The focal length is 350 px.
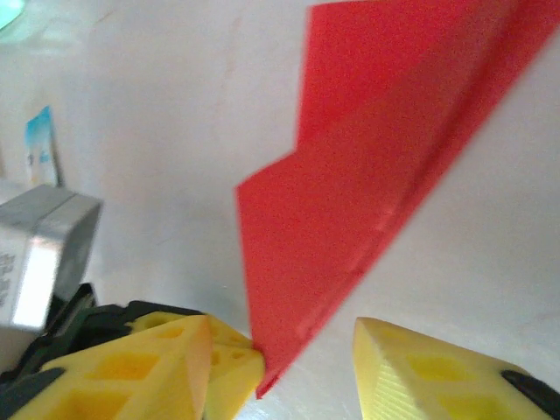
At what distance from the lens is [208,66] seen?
17.8cm

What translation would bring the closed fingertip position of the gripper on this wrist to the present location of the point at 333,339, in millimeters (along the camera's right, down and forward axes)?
(24, 26, 64)

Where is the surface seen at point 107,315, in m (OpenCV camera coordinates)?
(-0.080, 0.049, 0.160)

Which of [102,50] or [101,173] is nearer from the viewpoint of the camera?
[102,50]

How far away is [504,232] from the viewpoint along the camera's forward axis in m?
0.10

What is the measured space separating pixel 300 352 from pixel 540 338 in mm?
102

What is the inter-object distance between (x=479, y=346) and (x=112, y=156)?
0.891 ft

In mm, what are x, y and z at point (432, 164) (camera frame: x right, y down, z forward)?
(51, -15, 114)

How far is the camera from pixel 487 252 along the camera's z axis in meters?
0.11

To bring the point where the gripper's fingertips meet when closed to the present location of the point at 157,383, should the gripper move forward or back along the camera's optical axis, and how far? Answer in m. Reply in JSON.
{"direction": "back", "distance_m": 0.034}

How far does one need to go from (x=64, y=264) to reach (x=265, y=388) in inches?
4.88

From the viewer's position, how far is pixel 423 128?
11.3cm

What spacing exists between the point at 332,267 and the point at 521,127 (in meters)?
0.08

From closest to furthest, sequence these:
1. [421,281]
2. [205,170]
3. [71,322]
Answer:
[421,281] → [71,322] → [205,170]

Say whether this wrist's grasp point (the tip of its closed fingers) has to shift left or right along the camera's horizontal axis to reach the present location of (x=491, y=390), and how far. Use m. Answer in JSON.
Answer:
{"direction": "right", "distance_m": 0.035}

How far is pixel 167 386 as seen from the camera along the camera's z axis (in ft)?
0.20

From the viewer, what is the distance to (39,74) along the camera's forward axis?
1.150 ft

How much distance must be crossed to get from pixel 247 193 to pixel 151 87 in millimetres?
106

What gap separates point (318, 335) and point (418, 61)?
12.3cm

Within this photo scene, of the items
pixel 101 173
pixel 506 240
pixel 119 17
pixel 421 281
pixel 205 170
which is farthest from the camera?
pixel 101 173

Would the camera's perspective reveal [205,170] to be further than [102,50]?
No

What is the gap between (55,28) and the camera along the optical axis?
0.30m

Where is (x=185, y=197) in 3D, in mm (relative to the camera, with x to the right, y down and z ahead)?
(-59, -8, 216)

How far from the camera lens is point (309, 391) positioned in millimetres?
176

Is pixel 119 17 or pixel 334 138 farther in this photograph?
pixel 119 17

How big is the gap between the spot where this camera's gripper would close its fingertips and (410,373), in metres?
0.04

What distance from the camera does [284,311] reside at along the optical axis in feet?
0.54
